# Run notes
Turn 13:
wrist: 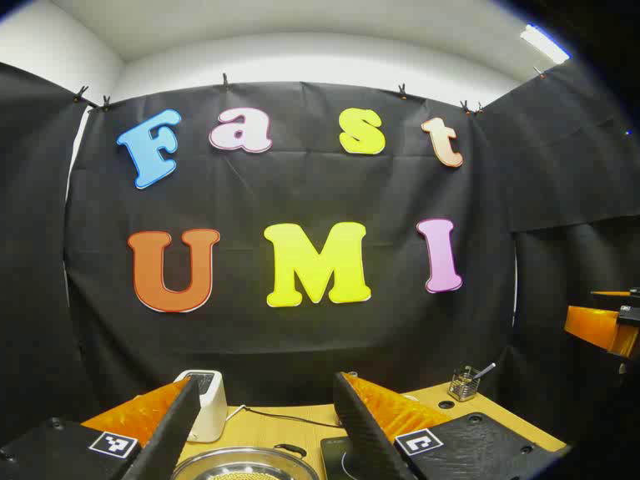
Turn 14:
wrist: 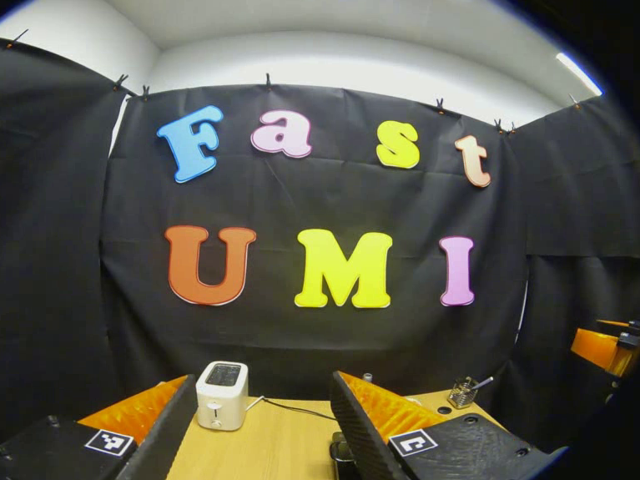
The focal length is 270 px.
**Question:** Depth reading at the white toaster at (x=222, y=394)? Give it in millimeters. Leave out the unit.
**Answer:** 523

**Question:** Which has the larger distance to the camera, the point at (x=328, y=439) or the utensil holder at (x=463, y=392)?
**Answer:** utensil holder at (x=463, y=392)

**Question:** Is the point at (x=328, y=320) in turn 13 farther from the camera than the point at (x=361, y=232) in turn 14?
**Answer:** nope

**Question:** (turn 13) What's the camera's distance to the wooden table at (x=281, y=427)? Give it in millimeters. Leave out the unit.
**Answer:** 533

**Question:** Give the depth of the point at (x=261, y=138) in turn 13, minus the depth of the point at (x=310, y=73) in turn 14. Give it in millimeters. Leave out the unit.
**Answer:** -237

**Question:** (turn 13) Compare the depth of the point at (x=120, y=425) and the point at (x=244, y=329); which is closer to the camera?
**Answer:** point at (x=120, y=425)

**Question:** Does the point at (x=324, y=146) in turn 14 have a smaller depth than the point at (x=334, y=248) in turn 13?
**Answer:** nope

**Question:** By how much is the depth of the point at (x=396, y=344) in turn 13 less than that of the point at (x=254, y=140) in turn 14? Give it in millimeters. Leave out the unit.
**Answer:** 127

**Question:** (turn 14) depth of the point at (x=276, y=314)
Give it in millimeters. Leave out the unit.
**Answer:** 861

